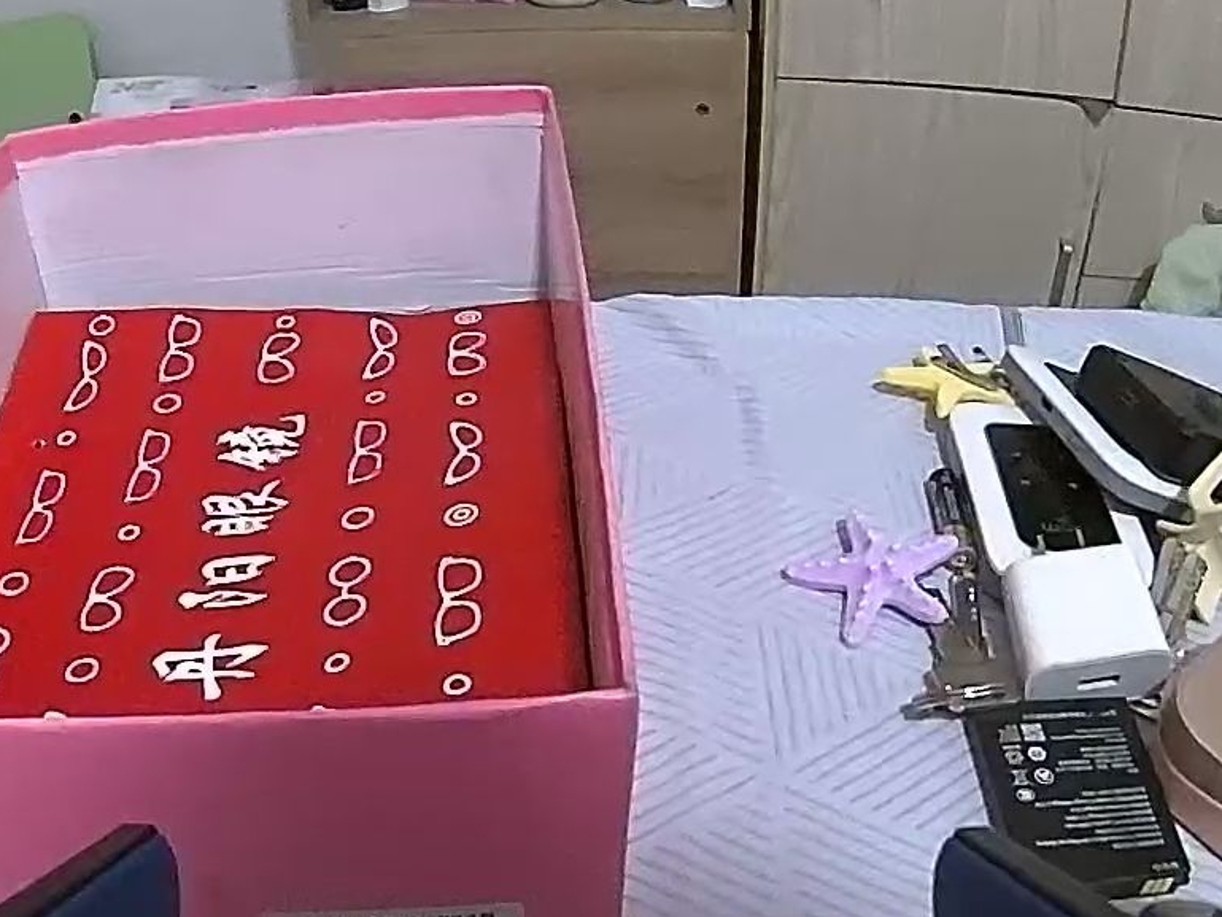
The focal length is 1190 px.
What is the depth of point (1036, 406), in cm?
38.7
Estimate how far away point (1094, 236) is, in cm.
121.4
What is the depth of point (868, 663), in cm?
32.6
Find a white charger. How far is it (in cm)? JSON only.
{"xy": [1068, 558], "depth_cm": 31.5}
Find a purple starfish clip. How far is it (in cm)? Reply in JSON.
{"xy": [874, 572], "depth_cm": 33.9}
